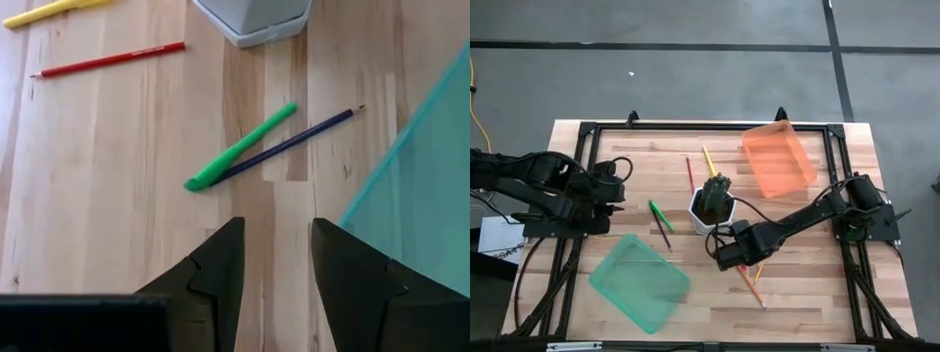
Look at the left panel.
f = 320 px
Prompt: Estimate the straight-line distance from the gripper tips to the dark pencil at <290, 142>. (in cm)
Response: About 21.4 centimeters.

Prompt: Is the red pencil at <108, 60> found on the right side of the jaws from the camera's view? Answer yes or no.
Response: No.

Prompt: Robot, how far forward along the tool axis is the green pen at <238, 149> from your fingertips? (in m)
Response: About 0.207 meters.

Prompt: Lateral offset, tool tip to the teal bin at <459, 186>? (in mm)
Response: 184 millimeters right.

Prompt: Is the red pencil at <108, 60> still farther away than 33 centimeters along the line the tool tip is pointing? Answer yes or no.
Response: No.

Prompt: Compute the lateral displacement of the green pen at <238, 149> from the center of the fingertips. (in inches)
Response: 1.1 inches left.

